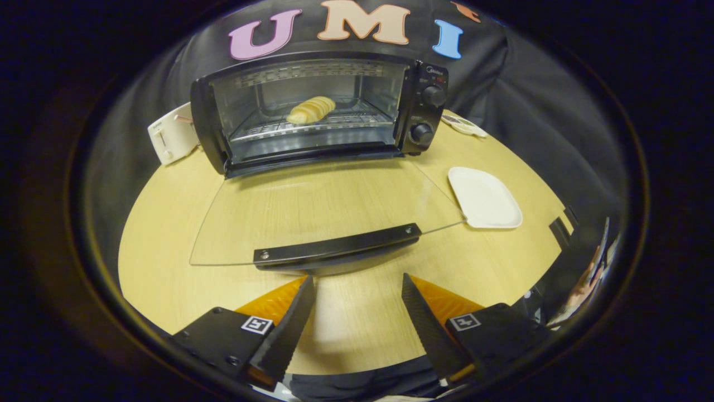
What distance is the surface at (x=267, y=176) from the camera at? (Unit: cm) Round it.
25cm
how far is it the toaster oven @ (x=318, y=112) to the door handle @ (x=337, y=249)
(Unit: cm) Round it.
21cm
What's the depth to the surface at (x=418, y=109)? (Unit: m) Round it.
0.22m
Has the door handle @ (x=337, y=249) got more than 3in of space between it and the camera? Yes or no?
Yes
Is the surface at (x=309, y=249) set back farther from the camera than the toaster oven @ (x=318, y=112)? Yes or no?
No
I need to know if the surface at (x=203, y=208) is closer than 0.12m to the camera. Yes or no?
No
